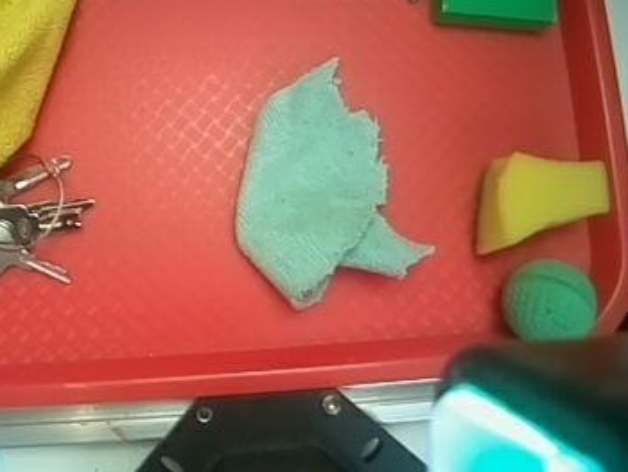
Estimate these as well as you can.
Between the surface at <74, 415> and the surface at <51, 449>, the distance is 2.1 cm.
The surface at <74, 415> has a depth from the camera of 28.0 cm.
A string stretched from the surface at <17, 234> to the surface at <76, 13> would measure 12.1 cm.
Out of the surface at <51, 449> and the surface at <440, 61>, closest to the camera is the surface at <51, 449>.
